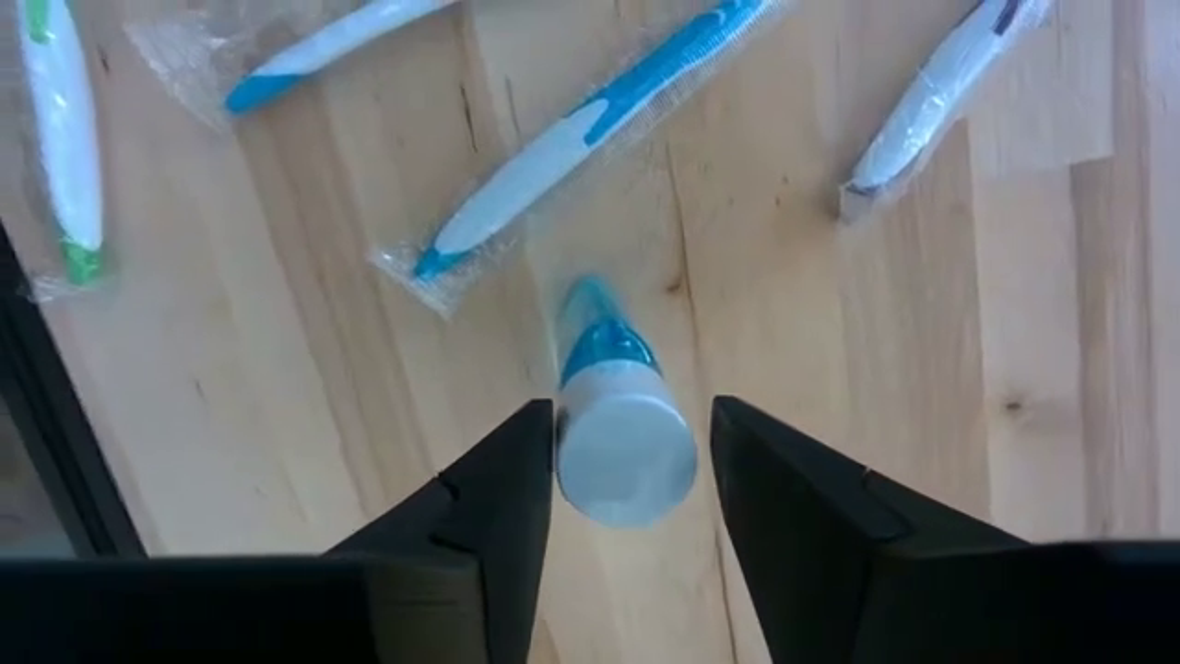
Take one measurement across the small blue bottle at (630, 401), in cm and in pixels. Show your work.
True size ≈ 2.1 cm
Endpoints: (559, 401), (673, 401)
Size in pixels = 673 − 559 = 114 px
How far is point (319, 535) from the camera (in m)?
0.19
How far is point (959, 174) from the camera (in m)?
0.17
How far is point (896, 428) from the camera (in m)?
0.19
